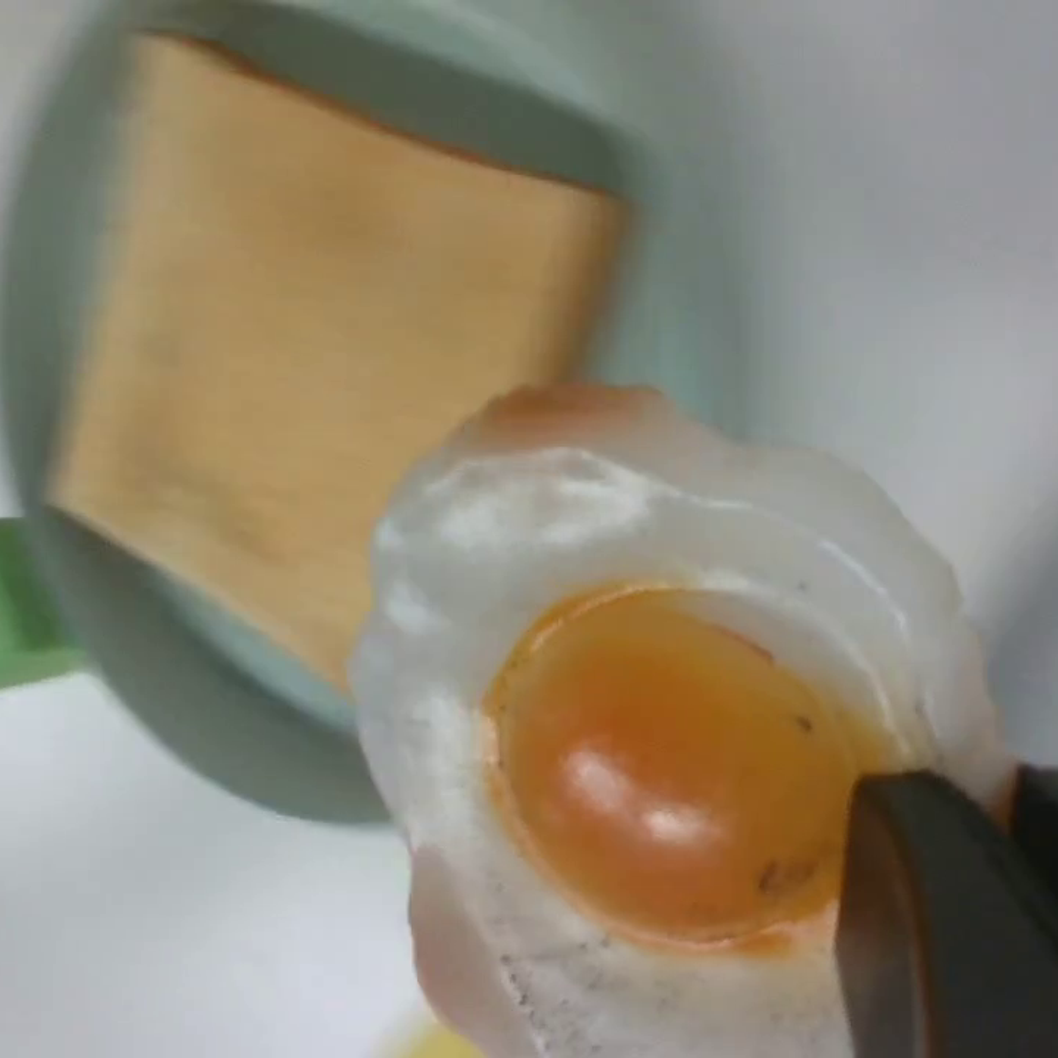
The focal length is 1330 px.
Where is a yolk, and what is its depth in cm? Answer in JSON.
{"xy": [675, 766], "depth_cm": 11.4}
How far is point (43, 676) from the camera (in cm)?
33.8
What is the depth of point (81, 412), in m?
0.31
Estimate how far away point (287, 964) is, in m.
0.32
